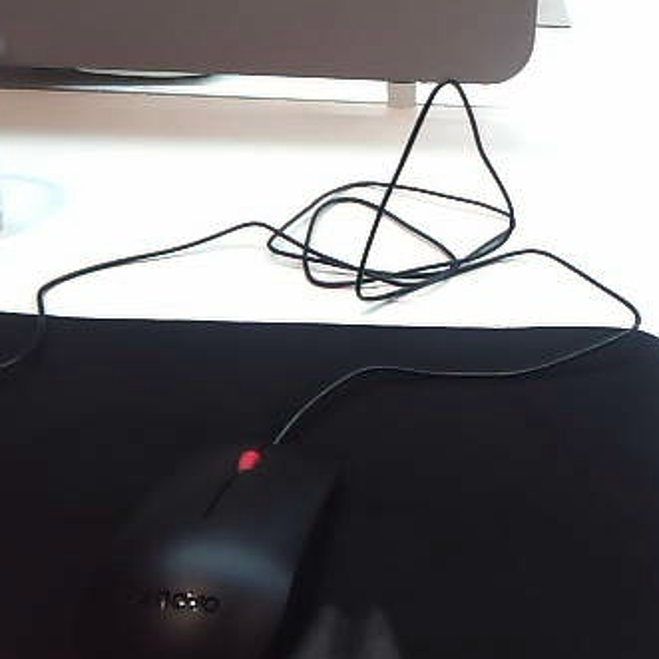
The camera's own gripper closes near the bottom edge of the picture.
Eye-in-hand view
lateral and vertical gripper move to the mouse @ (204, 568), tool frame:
Left 6 cm, then down 12 cm
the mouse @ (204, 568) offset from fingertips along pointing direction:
12 cm
